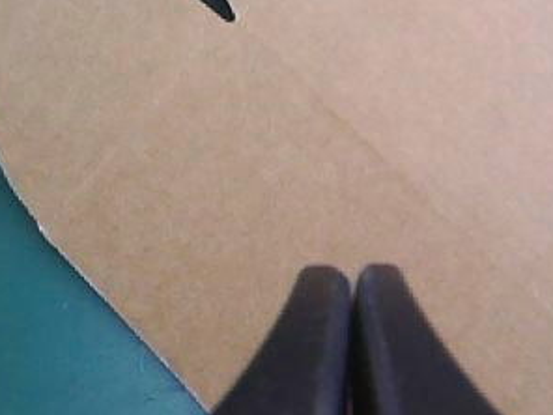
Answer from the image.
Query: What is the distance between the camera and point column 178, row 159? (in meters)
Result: 0.330 meters
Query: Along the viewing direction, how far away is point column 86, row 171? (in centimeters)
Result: 34.2 centimeters
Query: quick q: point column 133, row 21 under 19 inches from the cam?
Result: yes
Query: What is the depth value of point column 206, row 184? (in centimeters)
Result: 32.6 centimeters
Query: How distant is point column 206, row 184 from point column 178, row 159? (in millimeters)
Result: 14 millimeters
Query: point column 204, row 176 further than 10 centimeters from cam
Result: yes
